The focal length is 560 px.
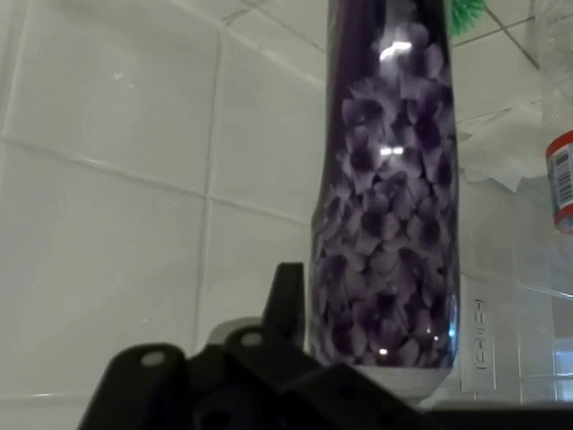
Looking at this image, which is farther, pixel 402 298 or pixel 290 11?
pixel 290 11

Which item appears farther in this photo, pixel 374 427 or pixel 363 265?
pixel 363 265

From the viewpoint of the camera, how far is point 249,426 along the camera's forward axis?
0.12 m

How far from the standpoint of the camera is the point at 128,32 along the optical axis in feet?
1.00

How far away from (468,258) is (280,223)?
0.26 meters

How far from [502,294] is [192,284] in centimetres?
40.3

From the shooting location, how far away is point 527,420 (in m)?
0.09

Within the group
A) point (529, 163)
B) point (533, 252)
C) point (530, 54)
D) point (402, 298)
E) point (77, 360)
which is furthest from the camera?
point (533, 252)

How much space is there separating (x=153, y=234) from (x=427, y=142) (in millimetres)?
182

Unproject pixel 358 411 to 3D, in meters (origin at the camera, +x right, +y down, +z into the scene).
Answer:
(0.011, 0.031, 0.086)

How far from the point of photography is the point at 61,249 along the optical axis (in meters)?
0.27

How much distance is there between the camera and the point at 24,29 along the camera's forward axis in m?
0.27

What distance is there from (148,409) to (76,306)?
0.19m

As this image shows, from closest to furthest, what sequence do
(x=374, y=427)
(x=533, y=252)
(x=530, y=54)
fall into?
(x=374, y=427) → (x=530, y=54) → (x=533, y=252)

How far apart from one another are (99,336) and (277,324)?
17.4 cm

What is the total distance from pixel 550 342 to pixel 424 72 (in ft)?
2.07

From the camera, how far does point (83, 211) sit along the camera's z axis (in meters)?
0.28

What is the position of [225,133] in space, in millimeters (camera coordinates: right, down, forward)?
(-36, -49, 344)

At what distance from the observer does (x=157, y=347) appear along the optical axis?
0.11 metres

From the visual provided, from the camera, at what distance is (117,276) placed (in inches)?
11.20

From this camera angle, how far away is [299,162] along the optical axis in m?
0.39

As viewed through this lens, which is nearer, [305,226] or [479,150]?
[305,226]

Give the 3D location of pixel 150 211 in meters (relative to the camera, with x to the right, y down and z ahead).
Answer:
(-0.070, -0.002, 0.302)
